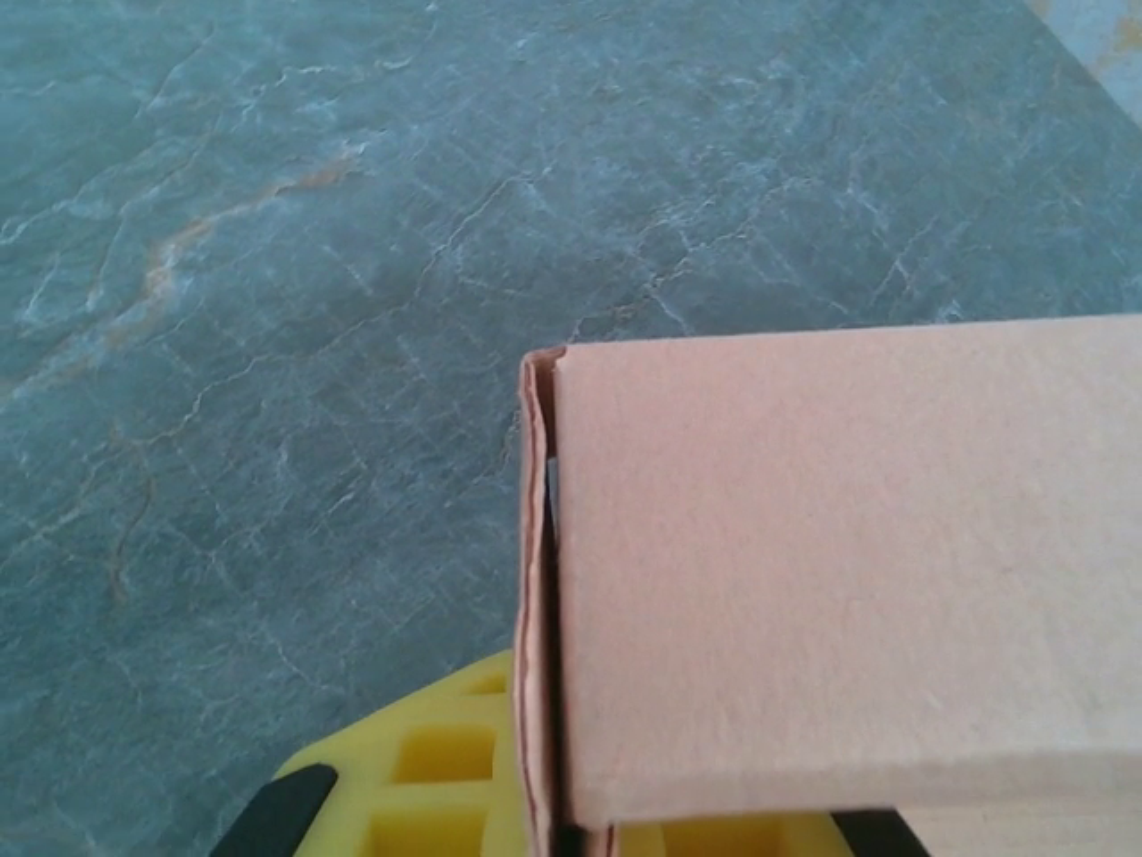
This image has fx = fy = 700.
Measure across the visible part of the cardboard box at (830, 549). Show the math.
Actual size ≈ 3.7 cm
Edges: (819, 332), (844, 806)
Size in the image = sqrt((844 - 819)^2 + (806 - 332)^2) = 475 px
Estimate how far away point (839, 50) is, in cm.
39.8
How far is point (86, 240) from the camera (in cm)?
18.9
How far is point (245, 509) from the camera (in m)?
0.17
